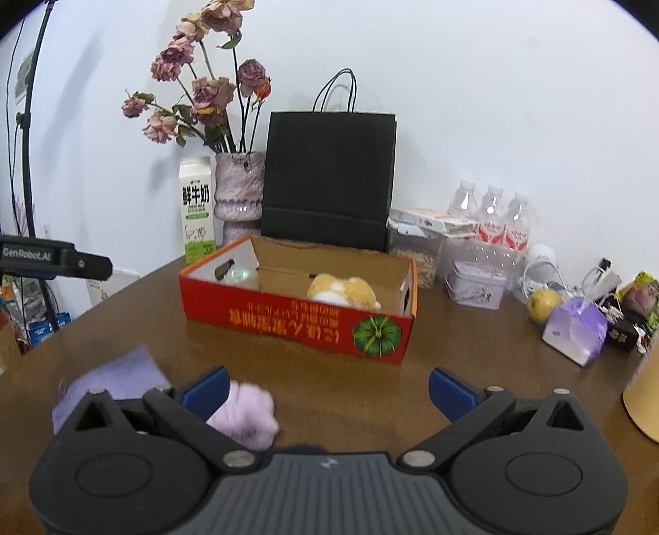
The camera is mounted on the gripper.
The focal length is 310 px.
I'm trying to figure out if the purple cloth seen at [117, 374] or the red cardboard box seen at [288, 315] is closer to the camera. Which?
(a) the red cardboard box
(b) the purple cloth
(b)
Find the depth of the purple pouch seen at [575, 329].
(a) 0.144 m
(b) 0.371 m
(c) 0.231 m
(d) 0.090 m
(b)
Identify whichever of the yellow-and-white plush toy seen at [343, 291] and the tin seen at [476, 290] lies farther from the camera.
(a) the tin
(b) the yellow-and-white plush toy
(a)
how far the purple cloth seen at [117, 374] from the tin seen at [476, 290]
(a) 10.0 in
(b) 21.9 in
(b)
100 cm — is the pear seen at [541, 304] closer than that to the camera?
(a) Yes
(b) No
(a)
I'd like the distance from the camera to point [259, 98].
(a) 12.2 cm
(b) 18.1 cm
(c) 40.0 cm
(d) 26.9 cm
(c)
